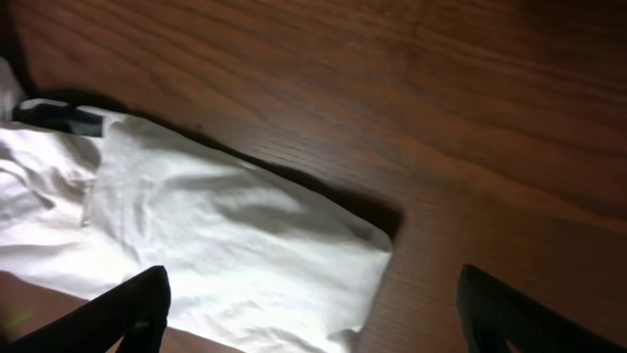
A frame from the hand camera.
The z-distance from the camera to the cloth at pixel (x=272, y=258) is 24 centimeters.
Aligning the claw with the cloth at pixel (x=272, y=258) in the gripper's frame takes 3 centimeters left and 8 centimeters down.
